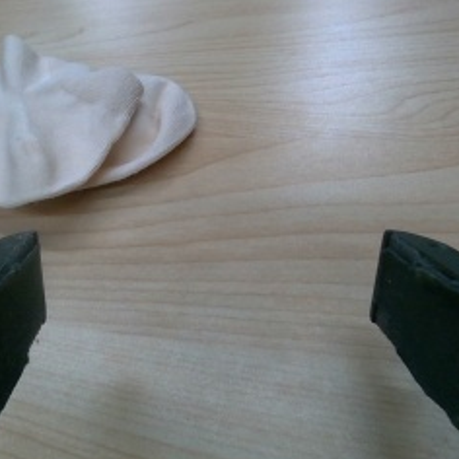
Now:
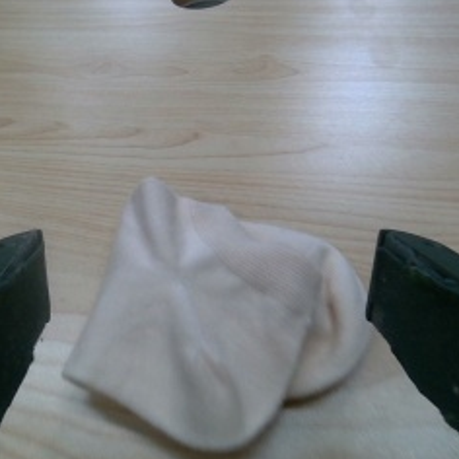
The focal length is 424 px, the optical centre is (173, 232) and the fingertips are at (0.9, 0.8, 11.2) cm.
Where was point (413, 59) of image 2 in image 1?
out of view
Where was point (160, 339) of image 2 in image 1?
out of view
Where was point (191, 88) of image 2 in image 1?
out of view
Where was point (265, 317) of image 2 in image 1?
[91, 120]
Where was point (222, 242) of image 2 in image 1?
[67, 76]
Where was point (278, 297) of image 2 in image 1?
[102, 102]
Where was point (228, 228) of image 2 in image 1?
[78, 70]
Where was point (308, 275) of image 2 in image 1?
[129, 82]
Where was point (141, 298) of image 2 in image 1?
out of view
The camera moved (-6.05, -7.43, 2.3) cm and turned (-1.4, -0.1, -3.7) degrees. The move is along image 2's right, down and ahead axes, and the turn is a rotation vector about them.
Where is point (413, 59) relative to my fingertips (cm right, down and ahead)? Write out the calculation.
In image 1: out of view, so can't triangulate
Estimated depth ≈ 23.4 cm
Right of the camera ≈ 13.4 cm
Down from the camera ≈ -9.7 cm
From the fingertips = (right, down, depth) - fingertips = (13.4, -9.7, 23.4) - (0.9, 0.8, 11.2) = (12.5, -10.5, 12.2) cm
Between the fingers? no
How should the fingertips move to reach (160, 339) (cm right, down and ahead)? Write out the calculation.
In image 1: out of view, so can't triangulate
Estimated depth ≈ 15.8 cm
Right of the camera = (x - centre x) × depth / focal length = (160 - 173) × 15.8 / 424 = -0.5 cm
Down from the camera = (y - centre y) × depth / focal length = (339 - 232) × 15.8 / 424 = 4.0 cm
From the fingertips = (right, down, depth) - fingertips = (-0.5, 4.0, 15.8) - (0.9, 0.8, 11.2) = (-1.4, 3.2, 4.6) cm
Between the fingers? no
